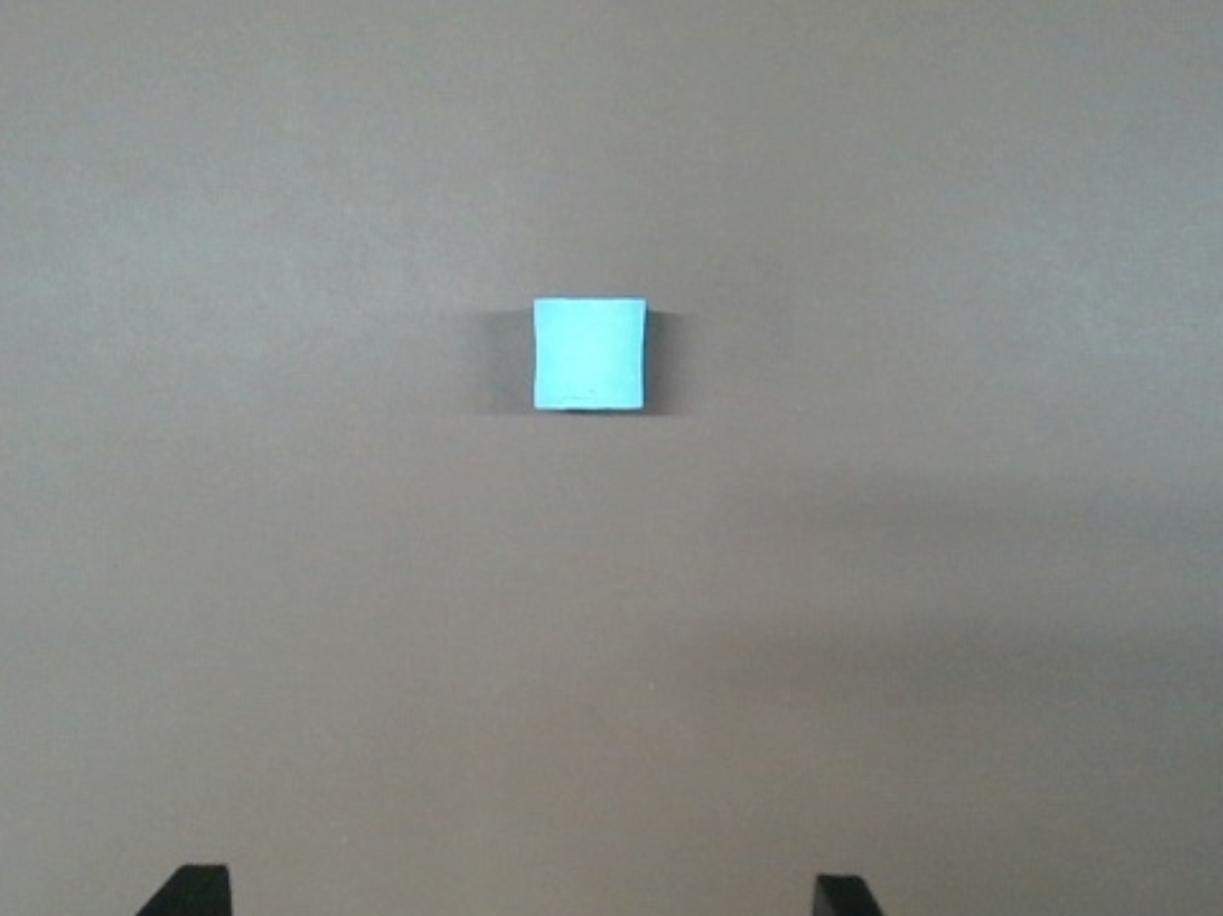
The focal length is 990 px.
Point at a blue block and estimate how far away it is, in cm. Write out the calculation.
Location: (591, 337)
Opposite edges: (589, 298), (589, 408)
Size in pixels = 408 - 298 = 110 px
True size ≈ 5.9 cm
Depth = focal length · true size / size in pixels = 990 · 5.9 / 110 = 53.1 cm
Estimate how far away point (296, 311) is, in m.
0.595
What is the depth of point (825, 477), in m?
0.604
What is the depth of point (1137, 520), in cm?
60.3
